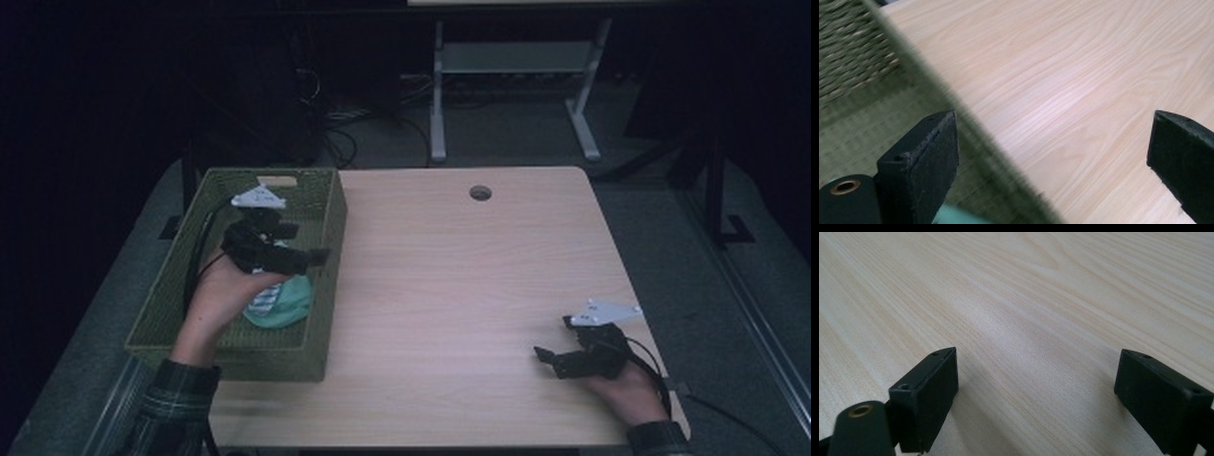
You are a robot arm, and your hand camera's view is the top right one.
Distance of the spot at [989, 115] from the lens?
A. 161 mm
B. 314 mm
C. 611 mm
B.
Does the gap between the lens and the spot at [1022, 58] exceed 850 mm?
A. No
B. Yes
A.
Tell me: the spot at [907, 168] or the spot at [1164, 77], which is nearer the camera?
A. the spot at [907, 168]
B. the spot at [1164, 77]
A.
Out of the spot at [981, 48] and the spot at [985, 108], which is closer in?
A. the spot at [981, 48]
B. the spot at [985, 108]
B.
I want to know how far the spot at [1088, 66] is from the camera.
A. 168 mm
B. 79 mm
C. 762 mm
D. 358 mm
D.
